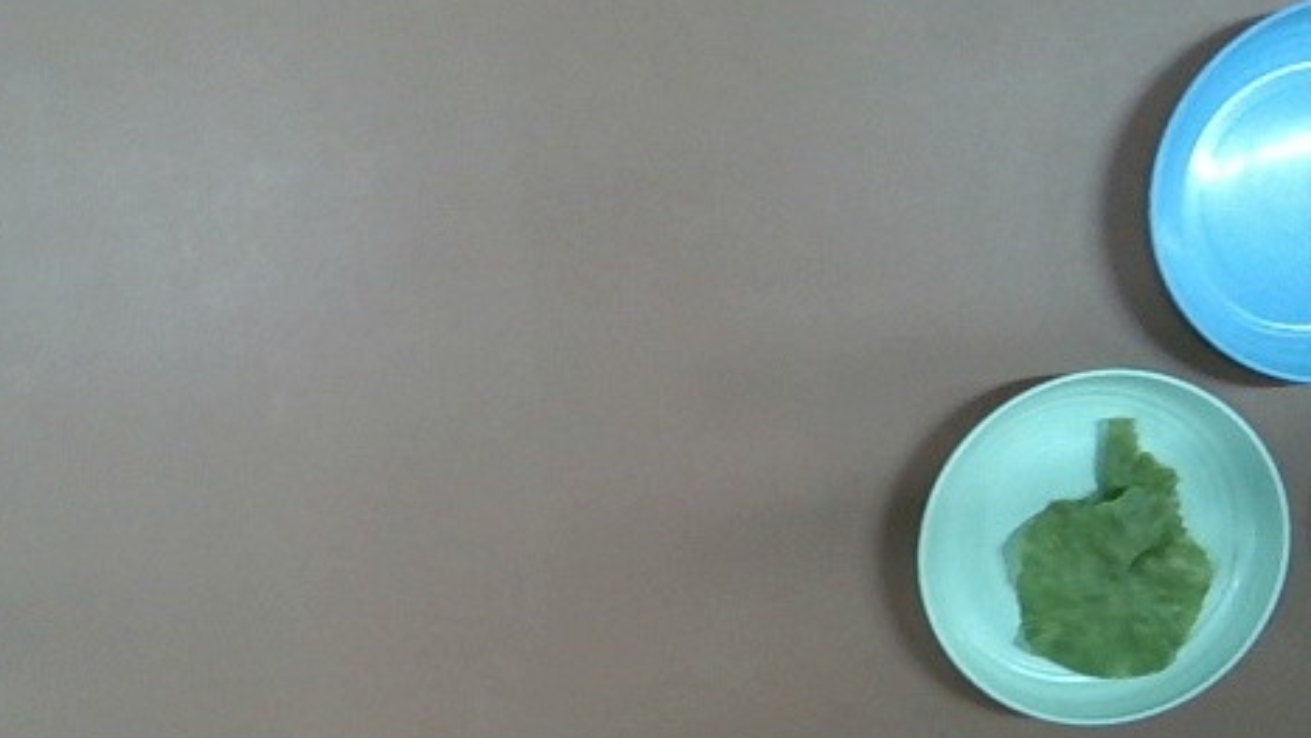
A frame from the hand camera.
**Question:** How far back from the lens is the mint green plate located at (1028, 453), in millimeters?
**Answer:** 600 mm or so.

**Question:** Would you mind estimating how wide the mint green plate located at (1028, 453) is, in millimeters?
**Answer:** Roughly 197 mm.

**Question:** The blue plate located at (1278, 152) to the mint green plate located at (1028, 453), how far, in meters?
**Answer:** About 0.203 m.

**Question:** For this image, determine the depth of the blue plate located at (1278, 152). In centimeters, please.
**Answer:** Depth: 57.4 cm.

